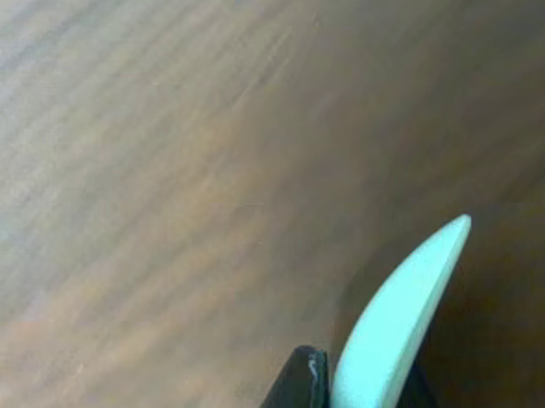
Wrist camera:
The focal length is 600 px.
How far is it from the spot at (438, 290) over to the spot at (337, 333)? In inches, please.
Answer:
Straight line: 1.1 in.
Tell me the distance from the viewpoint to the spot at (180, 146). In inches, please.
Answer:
It's 4.9 in away.
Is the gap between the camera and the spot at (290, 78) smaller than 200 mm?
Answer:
yes
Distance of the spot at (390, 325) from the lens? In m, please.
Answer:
I'd estimate 0.081 m.
